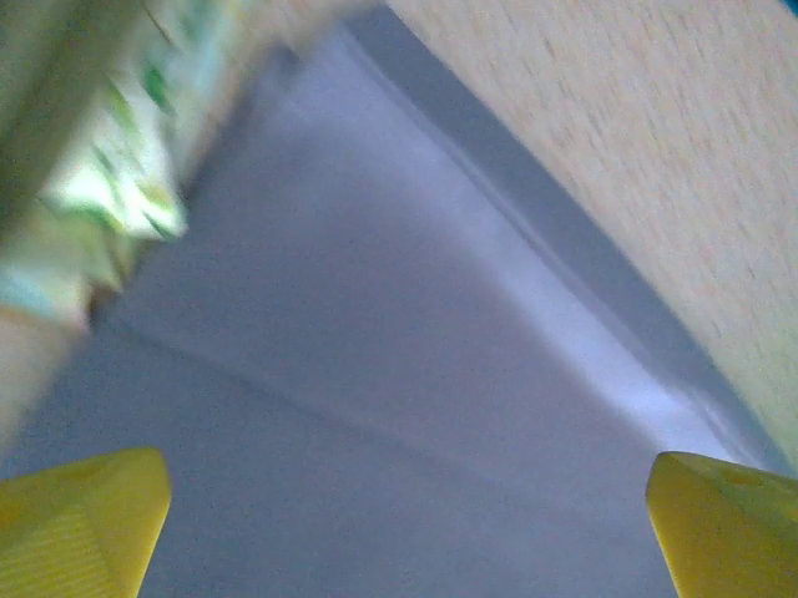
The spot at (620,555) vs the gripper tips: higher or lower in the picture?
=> Lower.
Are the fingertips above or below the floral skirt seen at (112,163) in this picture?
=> Below.
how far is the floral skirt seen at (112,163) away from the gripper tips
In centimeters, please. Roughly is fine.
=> 10 centimeters.
